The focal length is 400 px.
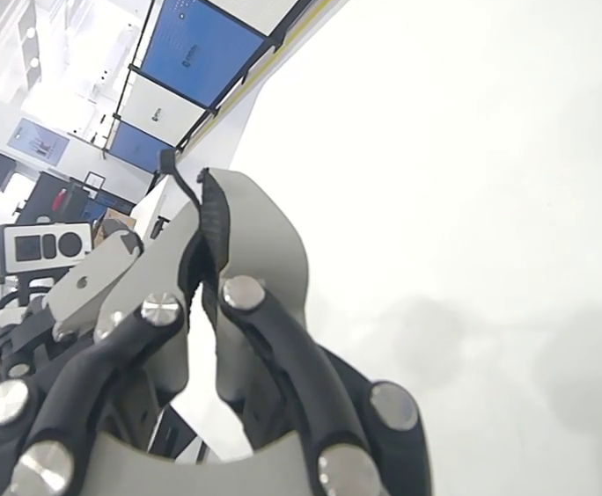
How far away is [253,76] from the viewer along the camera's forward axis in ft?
10.228

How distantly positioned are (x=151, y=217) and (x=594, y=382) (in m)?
1.653

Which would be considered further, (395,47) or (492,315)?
(395,47)

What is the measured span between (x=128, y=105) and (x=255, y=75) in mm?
1532

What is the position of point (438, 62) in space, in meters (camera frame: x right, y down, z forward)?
(0.106, -0.150, 0.322)

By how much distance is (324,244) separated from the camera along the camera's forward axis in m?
0.364

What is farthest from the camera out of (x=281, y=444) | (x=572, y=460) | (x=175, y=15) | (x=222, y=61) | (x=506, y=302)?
(x=222, y=61)

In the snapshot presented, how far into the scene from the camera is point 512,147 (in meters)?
0.243

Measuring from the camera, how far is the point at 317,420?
0.072m

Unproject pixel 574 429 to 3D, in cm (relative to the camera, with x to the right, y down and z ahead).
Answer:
(9.8, 6.5, 17.9)

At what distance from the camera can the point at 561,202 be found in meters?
0.211

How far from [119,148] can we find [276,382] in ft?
15.883

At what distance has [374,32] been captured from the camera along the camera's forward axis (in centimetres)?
42.8

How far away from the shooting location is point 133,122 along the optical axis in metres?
3.928

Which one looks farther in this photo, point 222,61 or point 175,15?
point 222,61

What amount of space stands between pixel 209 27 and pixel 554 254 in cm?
312.9

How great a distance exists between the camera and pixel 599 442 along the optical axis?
0.171 m

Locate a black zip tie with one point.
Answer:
[172, 171]
